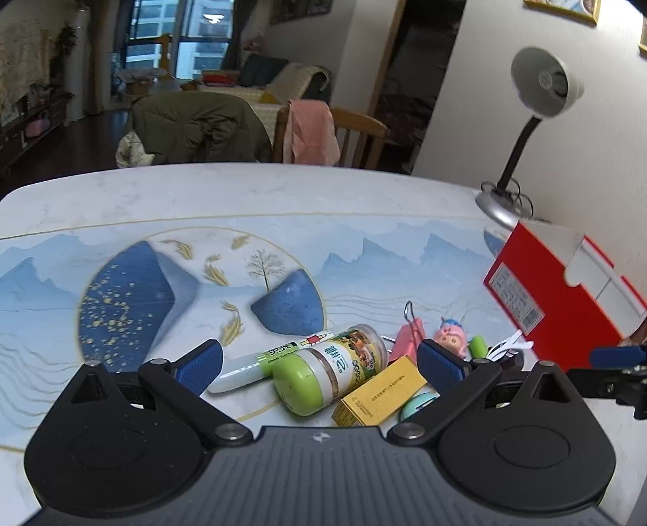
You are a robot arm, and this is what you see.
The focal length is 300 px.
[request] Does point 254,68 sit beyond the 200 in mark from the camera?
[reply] no
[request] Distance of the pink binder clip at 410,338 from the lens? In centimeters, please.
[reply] 26.0 cm
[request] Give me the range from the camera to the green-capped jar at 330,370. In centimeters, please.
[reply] 19.8 cm
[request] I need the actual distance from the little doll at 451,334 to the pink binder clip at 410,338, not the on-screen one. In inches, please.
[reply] 1.7 in
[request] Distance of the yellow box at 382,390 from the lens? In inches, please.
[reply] 8.1 in
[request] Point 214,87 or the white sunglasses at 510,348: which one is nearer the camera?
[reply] the white sunglasses at 510,348
